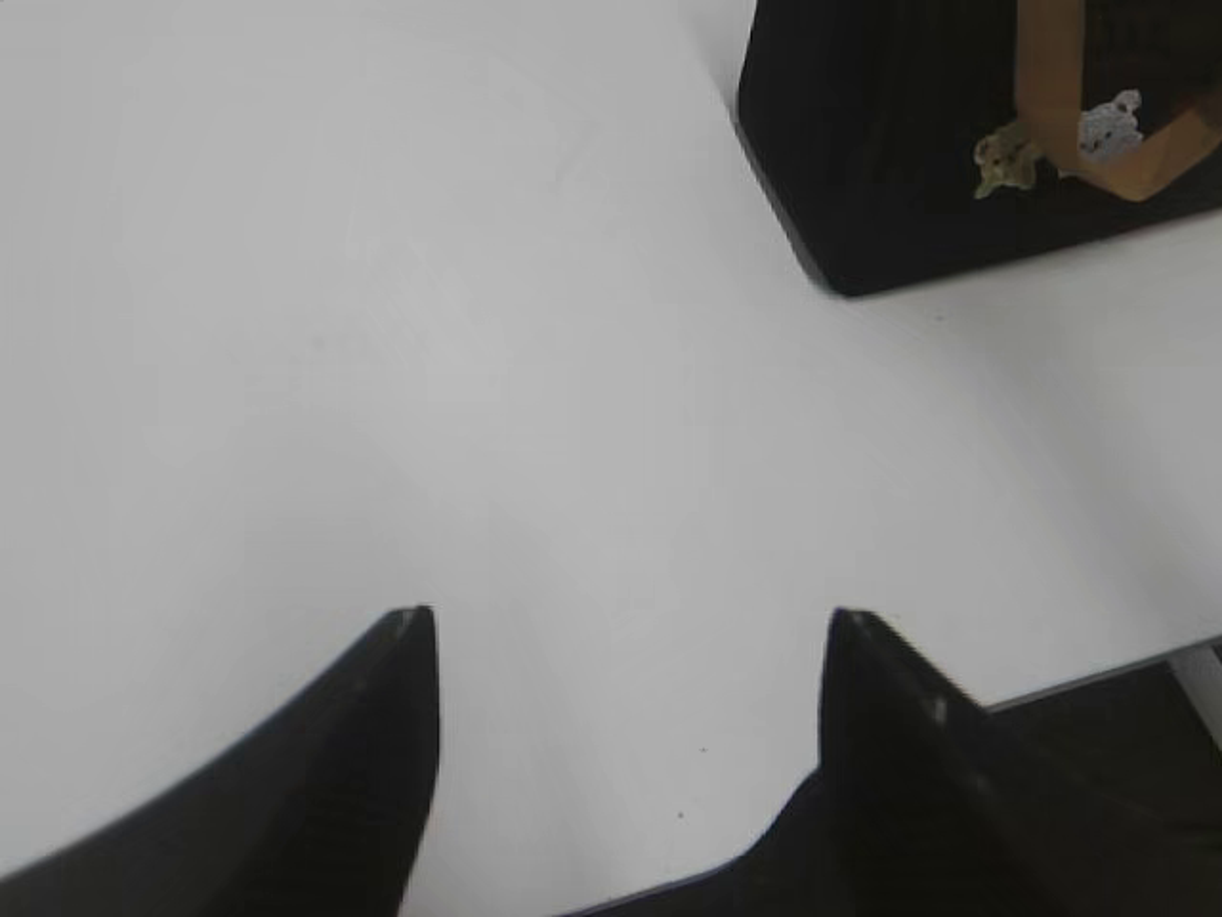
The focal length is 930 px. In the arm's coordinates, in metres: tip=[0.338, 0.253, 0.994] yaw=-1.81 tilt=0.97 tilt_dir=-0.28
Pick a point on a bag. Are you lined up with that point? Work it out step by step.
Bag: pixel (898, 155)
Going straight down, the gripper lands: below the image
Error right in the image ≈ 0.109 m
Error up in the image ≈ 0.253 m
Image right, in the arm's axes = (cos(yaw), sin(yaw)) = (cos(-1.81), sin(-1.81)) = (-0.237, -0.972)
Image up, in the arm's axes = (-sin(yaw), cos(yaw)) = (0.972, -0.237)
Move = error right * image right + error up * image up = 0.109 * (-0.237, -0.972) + 0.253 * (0.972, -0.237) = (0.220, -0.166) m
Goal = tip + move = (0.338, 0.253) + (0.220, -0.166) = (0.558, 0.087) m
Length of the move = sqrt(0.220^2 + (-0.166)^2) = 0.276 m
Lined up (within 0.02 m)? 0.276 >= 0.02, so no
